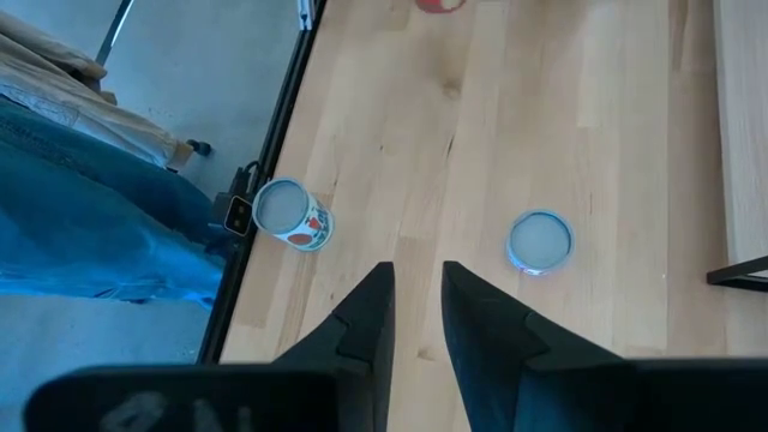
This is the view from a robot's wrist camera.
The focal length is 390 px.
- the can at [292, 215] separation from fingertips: 33 centimeters
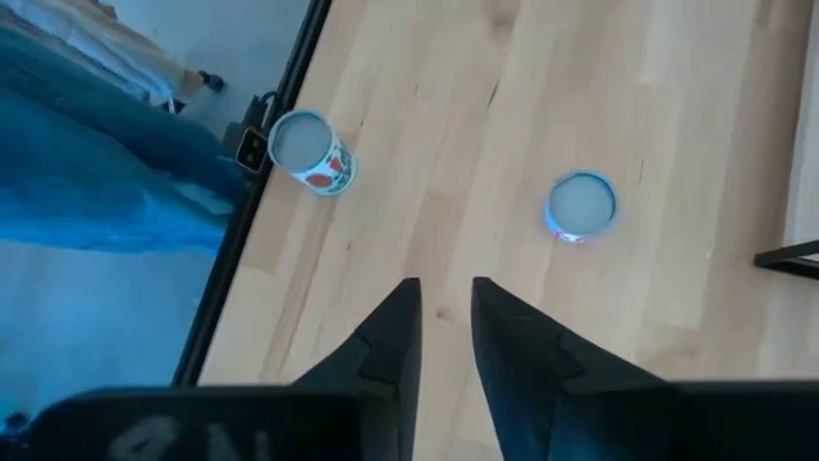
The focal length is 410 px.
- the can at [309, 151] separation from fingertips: 33 centimeters
